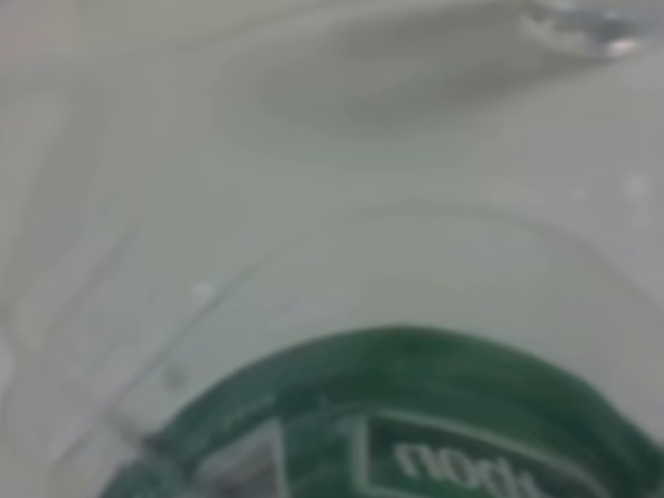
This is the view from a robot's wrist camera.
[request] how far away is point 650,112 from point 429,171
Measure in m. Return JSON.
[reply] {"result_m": 0.07}
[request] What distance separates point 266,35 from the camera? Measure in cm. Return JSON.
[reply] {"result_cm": 29}
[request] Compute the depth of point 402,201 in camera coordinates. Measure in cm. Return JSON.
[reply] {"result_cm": 25}
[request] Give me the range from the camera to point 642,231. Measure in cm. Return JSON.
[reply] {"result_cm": 25}
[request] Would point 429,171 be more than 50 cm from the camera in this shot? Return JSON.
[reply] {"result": false}
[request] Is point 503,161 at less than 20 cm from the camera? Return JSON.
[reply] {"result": false}
